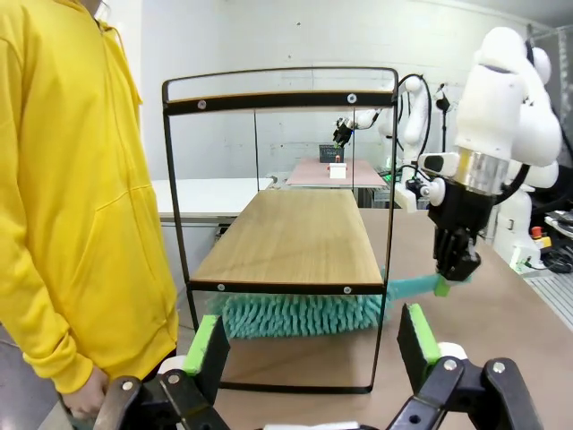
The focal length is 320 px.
The 3D distance between the spot at x=427, y=110 and the spot at x=89, y=320 comes to 1.921 meters.
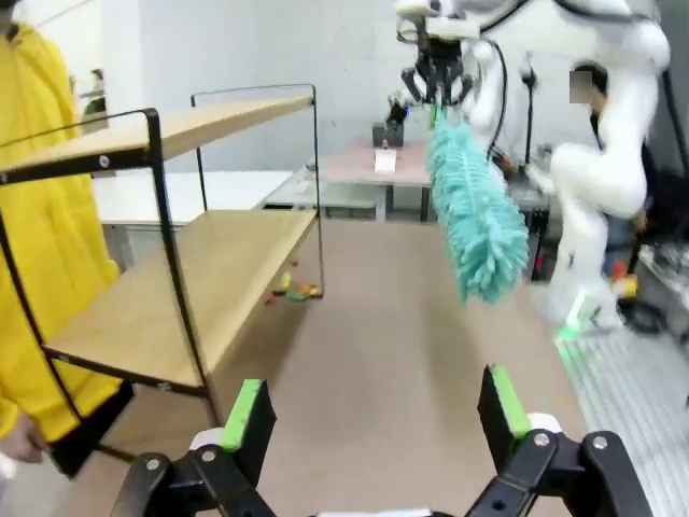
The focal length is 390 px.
The 3D distance between the spot at x=235, y=335 and the spot at x=167, y=382 comes to 0.077 meters.
